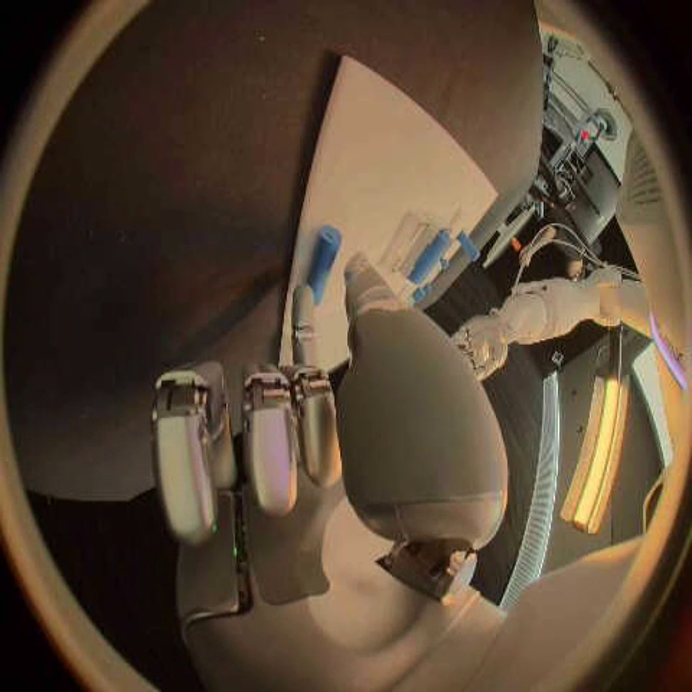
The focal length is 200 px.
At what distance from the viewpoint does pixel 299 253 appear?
0.122 meters

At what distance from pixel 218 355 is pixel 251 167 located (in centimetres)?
11.9

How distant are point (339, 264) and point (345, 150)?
0.261 ft

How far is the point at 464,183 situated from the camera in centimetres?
16.6

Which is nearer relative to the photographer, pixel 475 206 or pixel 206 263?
pixel 206 263

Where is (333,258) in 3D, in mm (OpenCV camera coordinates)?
(-4, -46, 123)

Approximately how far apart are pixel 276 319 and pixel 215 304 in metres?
0.061

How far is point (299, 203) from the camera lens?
0.097 meters

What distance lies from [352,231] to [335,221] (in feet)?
0.070

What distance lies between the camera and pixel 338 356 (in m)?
0.375

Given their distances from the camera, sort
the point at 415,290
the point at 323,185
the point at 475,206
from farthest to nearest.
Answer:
1. the point at 415,290
2. the point at 475,206
3. the point at 323,185

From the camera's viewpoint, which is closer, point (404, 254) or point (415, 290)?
point (404, 254)

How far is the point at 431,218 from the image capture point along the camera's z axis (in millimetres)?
173

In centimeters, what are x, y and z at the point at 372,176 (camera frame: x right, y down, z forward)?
(2.1, -8.8, 10.6)

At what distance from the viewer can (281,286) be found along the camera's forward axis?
5.46 inches

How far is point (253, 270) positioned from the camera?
11.1 cm

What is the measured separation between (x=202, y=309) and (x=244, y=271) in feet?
0.110

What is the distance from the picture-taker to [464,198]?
19.2cm

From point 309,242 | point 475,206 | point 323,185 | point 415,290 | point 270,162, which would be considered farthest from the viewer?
point 415,290

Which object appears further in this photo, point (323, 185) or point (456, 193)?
point (456, 193)

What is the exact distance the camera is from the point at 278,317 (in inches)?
6.54

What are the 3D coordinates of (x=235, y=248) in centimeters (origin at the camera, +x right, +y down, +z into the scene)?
(-5.7, -4.2, 9.2)

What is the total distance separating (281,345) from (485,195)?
351 millimetres
